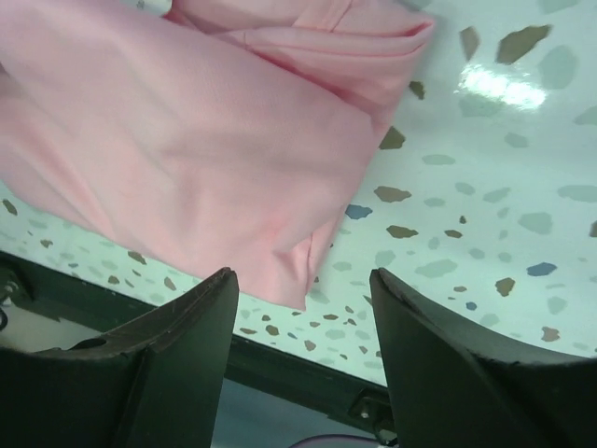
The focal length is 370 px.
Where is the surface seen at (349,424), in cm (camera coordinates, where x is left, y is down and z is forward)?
(-5.6, 25.3, 47.4)

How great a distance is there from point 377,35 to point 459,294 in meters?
0.19

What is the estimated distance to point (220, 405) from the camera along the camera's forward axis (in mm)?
555

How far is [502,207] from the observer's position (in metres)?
0.21

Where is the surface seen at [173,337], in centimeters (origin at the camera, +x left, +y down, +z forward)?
(2.9, 2.4, 8.0)

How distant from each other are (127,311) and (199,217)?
0.828 feet

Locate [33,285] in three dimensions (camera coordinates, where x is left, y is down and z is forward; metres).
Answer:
(0.330, 0.067, 0.438)

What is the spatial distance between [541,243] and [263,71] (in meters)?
0.18

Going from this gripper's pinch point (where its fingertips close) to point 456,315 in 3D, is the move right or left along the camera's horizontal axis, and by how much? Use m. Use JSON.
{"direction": "right", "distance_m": 0.040}

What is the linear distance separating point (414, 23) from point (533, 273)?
171 millimetres

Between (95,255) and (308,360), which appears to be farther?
(308,360)

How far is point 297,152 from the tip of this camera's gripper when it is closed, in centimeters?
5.6

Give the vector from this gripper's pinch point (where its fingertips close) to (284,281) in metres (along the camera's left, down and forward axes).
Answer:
(0.014, 0.019, 0.114)

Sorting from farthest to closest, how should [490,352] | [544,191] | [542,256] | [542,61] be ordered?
[542,256], [544,191], [542,61], [490,352]

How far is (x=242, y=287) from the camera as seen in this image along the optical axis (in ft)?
0.92

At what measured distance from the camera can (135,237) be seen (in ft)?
0.89

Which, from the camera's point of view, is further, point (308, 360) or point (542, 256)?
point (308, 360)

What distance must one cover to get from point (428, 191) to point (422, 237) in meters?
0.04

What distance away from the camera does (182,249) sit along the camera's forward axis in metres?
0.27

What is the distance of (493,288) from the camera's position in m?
0.25

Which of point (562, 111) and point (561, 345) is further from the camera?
point (561, 345)

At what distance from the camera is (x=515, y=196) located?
200 millimetres

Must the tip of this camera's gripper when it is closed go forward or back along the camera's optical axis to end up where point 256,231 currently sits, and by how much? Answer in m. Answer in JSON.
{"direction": "forward", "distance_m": 0.084}

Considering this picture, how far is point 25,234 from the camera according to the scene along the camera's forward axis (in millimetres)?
370

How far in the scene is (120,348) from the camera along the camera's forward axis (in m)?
0.07

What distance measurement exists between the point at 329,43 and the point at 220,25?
0.188 ft

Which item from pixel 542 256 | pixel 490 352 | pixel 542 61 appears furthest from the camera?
pixel 542 256
